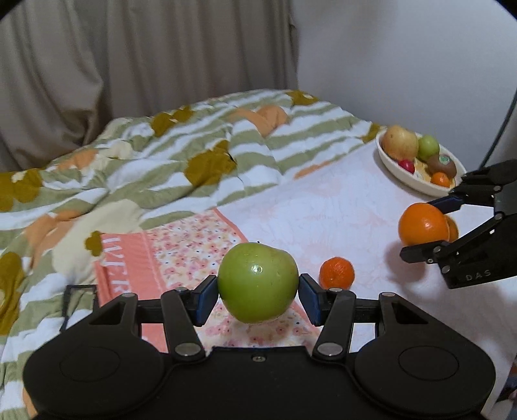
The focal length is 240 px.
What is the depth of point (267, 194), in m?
0.366
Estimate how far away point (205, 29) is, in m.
0.922
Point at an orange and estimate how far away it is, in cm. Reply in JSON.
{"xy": [422, 223], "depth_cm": 18.6}
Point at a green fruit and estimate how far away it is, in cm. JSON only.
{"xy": [428, 145], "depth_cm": 35.9}
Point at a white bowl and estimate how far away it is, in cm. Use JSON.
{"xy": [412, 180], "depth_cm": 31.4}
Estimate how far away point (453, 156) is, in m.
0.363
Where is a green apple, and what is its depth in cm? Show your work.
Pixel: (257, 277)
Edges: (218, 272), (294, 296)
Apparent size = √((294 - 218)² + (296 - 272)²) = 80 px
Real size ≈ 4.7 cm
Distance = focal length · real size / apparent size = 240 · 4.7 / 80 = 14.1 cm
